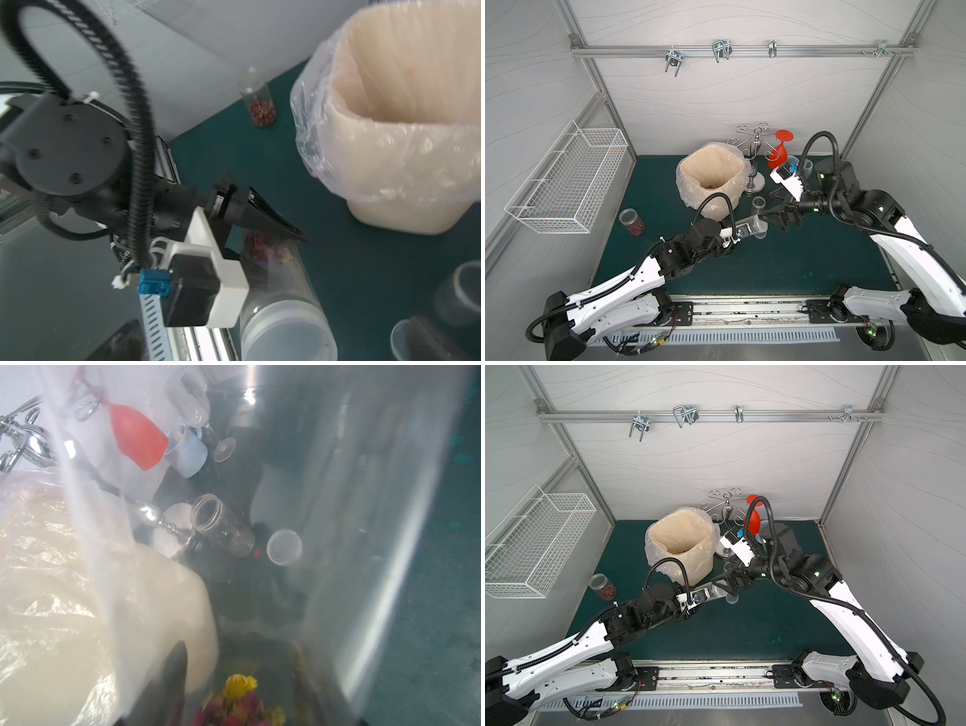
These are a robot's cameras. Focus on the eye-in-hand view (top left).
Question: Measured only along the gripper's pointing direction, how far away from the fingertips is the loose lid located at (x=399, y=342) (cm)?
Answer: Approximately 19.1cm.

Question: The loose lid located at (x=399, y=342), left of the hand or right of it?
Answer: Right.

